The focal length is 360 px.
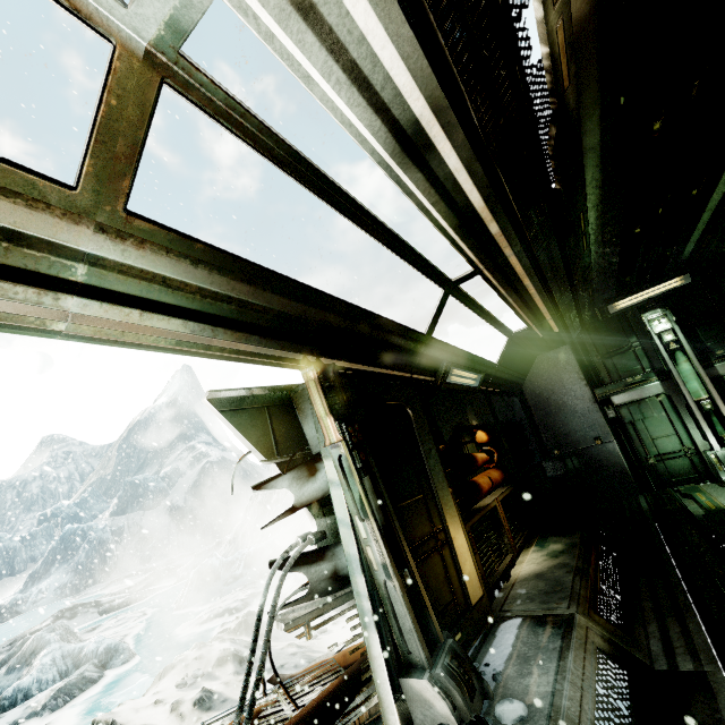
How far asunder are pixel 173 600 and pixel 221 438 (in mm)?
55559

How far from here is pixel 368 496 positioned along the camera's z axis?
278 centimetres

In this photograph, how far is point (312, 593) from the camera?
2.92m

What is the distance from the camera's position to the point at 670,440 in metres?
8.61

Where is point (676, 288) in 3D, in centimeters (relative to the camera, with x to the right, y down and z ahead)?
(731, -173, 843)

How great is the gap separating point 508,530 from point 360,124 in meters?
5.63

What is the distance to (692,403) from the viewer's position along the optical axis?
805 cm

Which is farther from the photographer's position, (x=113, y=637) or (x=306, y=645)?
(x=113, y=637)

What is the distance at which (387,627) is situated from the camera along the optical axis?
276cm

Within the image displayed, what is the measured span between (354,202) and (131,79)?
1.47 m

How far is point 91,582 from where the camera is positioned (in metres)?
32.6

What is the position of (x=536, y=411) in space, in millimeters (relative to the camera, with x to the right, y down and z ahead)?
(4906, 1390, 10227)

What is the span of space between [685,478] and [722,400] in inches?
76.8

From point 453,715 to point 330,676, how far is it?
2.04m

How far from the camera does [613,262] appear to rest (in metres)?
7.66

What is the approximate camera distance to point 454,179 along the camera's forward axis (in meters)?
2.74

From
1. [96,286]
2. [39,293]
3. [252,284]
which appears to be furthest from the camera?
[252,284]

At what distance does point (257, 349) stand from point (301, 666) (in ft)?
13.8

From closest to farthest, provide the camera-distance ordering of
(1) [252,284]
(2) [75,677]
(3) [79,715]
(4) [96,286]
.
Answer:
(4) [96,286] → (1) [252,284] → (3) [79,715] → (2) [75,677]

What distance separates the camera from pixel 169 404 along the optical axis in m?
67.9

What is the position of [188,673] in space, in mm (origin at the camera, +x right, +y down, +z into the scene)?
(-2175, 3890, 4535)

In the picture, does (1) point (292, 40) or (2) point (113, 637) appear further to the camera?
(2) point (113, 637)

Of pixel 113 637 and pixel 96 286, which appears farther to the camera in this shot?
pixel 113 637
